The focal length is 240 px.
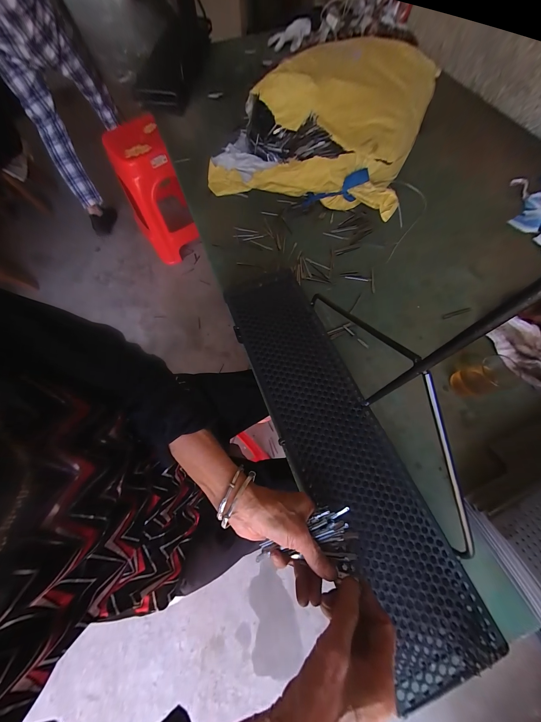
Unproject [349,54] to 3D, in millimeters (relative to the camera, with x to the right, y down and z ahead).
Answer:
(188, -727, 561)

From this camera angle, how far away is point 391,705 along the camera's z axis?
189 millimetres

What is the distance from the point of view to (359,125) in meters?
0.529

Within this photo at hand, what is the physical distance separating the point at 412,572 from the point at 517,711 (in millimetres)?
1001

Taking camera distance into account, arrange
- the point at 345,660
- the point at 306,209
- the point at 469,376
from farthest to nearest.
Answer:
the point at 306,209
the point at 469,376
the point at 345,660

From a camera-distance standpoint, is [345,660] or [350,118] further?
[350,118]

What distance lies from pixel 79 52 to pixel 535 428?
2.164m

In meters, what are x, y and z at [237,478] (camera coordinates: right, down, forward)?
(-0.037, 0.134, 0.270)

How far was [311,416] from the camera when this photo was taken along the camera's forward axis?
1.222 feet

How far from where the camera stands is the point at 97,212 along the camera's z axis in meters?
1.332

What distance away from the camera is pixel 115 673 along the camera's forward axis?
738 mm

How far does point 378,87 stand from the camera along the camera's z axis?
0.489 meters

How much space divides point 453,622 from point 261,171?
829mm

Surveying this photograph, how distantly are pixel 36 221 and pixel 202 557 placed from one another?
2.094 meters

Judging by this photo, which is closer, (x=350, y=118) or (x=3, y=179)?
(x=350, y=118)

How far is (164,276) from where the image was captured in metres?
1.344

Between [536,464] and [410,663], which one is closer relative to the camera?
[410,663]

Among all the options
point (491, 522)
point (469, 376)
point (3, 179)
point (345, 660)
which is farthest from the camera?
point (3, 179)

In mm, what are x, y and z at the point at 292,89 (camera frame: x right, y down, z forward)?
(49, -587, 511)

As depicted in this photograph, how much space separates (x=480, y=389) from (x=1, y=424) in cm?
61.5

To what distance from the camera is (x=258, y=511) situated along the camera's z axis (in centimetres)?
25.1

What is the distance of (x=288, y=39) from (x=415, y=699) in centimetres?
170.9

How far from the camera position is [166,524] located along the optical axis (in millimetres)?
331
